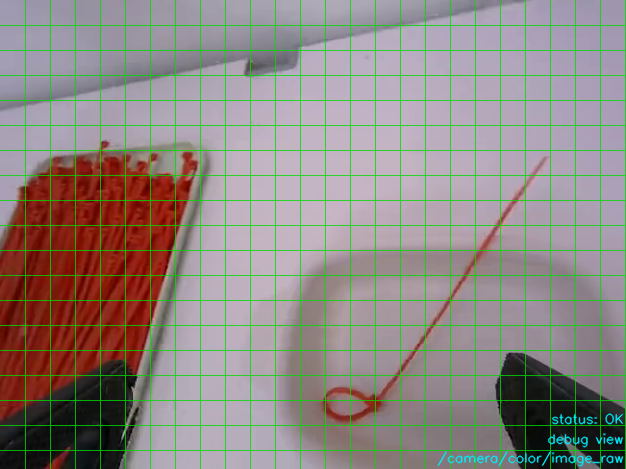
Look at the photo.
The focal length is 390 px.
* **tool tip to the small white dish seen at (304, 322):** 16.7 cm
